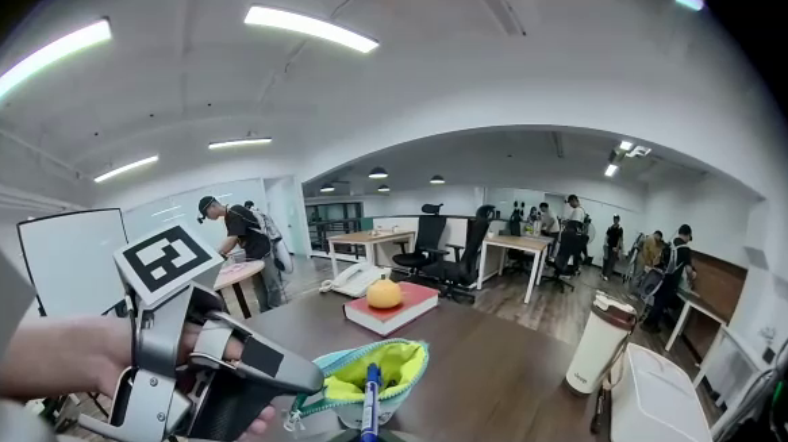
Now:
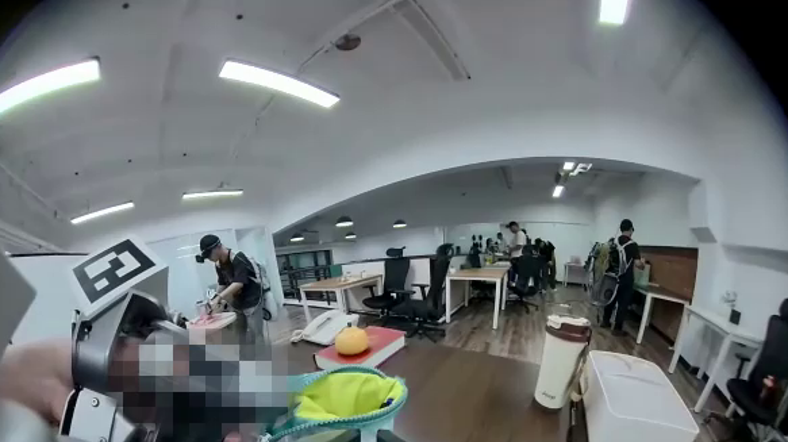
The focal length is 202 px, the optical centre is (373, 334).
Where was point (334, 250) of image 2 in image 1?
[365, 203]
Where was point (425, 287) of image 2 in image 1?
[459, 249]
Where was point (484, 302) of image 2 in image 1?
[519, 273]
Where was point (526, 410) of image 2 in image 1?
[555, 389]
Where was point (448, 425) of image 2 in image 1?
[475, 390]
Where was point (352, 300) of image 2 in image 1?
[381, 256]
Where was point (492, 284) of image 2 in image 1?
[530, 256]
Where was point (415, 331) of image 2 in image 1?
[444, 294]
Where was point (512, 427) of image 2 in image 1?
[539, 404]
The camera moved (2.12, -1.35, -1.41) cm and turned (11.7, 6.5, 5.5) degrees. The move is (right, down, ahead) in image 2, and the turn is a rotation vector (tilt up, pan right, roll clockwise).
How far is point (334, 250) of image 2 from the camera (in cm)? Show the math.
Same point in image 1: (365, 203)
Lens distortion: too large to triangulate
Estimated depth ≈ 556.4 cm
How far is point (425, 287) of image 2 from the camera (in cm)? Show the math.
Same point in image 1: (459, 249)
Lens distortion: too large to triangulate
Estimated depth ≈ 253.2 cm
